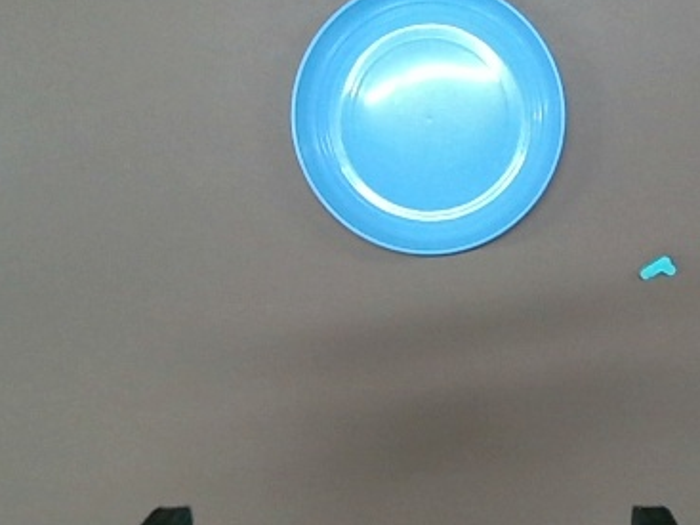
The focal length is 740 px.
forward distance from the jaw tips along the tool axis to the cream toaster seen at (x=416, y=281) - not found
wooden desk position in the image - not in frame
blue plate (x, y) - (x=432, y=115)
